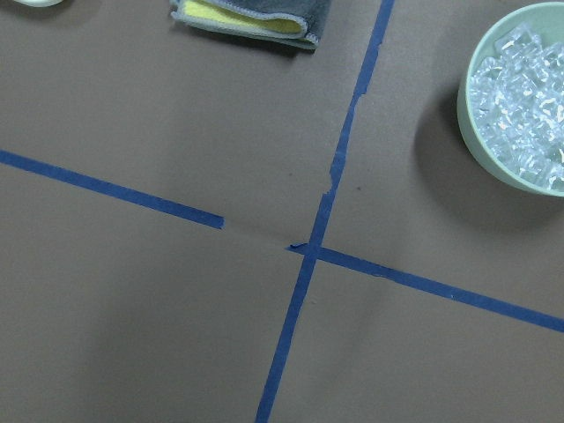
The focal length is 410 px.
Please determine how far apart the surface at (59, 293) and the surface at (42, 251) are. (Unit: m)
0.035 m
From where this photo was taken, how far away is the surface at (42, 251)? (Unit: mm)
309 mm
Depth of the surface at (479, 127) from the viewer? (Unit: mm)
292 mm
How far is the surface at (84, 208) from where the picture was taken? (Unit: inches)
12.3 in
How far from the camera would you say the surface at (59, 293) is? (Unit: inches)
12.0 in
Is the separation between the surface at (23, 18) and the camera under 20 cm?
No
